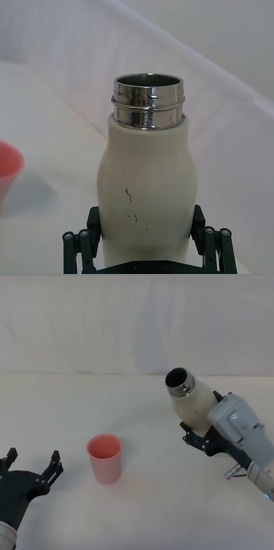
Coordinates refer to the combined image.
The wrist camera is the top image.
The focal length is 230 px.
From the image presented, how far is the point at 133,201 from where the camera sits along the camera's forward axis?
124mm

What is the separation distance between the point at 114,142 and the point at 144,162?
0.020 m

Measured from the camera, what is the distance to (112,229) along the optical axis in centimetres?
13.9

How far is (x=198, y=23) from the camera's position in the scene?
47.7cm

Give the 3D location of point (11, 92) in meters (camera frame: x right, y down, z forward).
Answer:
(-0.306, -0.108, 0.547)

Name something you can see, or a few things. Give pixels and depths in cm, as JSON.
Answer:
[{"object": "bottle", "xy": [146, 189], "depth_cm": 12.1}]

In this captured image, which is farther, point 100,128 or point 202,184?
point 100,128

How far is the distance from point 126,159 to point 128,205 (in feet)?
0.090

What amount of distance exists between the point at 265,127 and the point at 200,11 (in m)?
0.273

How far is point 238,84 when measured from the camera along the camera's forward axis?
0.442 metres

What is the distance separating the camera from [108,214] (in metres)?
0.138

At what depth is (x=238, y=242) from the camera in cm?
47.8

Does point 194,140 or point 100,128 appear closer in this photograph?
point 194,140

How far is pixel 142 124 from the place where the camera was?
0.113 meters

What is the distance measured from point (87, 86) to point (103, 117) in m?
0.097

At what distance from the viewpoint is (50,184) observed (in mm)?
380

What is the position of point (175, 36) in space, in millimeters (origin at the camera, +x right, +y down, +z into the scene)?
(84, -221, 497)

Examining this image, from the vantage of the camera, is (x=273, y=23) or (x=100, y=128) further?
(x=100, y=128)
